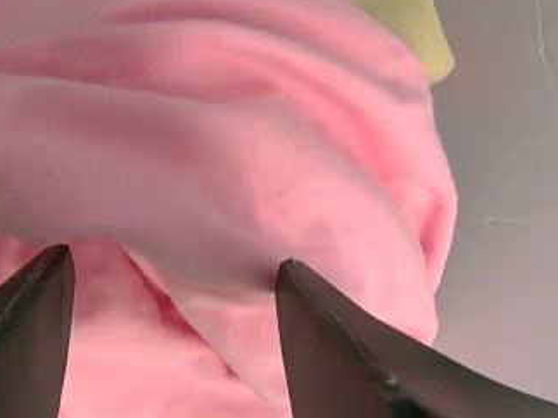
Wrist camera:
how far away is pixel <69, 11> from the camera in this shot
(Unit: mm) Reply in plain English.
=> The distance from the camera to pixel <69, 11> is 157mm.
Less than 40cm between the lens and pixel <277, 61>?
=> Yes
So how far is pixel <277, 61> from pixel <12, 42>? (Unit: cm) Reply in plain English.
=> The vector from pixel <277, 61> to pixel <12, 42> has a length of 6.6cm.
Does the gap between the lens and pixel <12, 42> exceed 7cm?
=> Yes
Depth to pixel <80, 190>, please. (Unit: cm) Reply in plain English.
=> From the lens, pixel <80, 190> is about 14.6cm away.
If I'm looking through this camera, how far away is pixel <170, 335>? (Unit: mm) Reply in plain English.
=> The range from the camera to pixel <170, 335> is 187mm.
